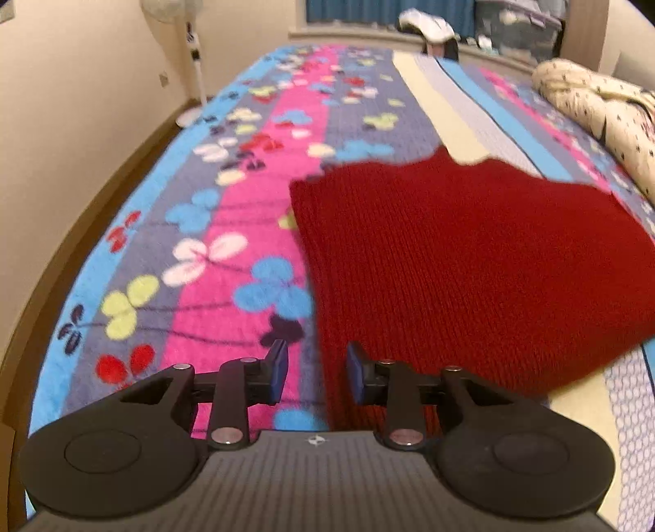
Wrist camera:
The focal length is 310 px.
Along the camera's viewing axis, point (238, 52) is 148 cm out.
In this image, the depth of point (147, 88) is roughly 126 cm.
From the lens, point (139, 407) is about 6 cm away.
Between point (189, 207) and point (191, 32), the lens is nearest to point (189, 207).
